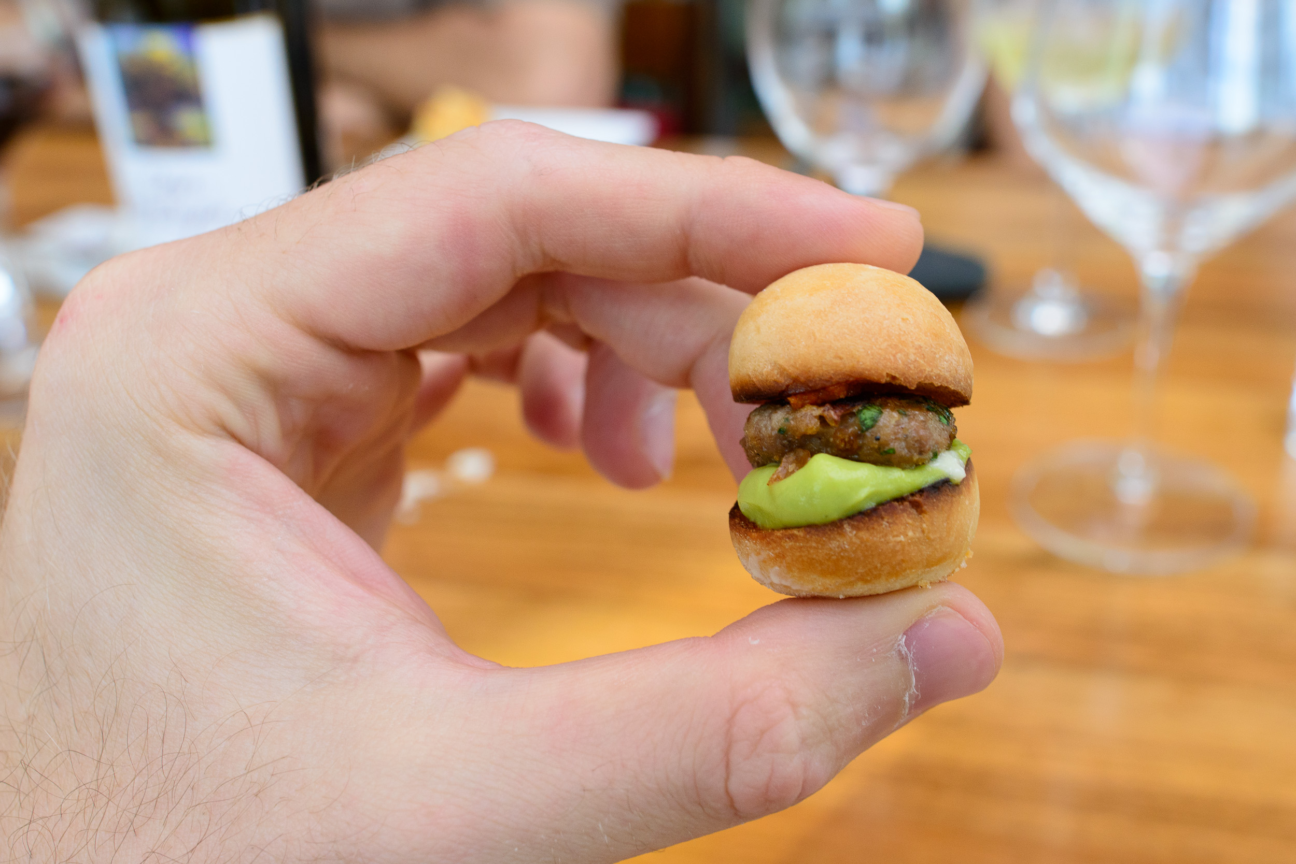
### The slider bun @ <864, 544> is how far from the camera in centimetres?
Depth: 18.3 cm.

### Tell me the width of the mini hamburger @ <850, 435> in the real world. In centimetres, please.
2.7 cm wide.

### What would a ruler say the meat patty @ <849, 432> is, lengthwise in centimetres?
Roughly 2.8 cm at its longest.

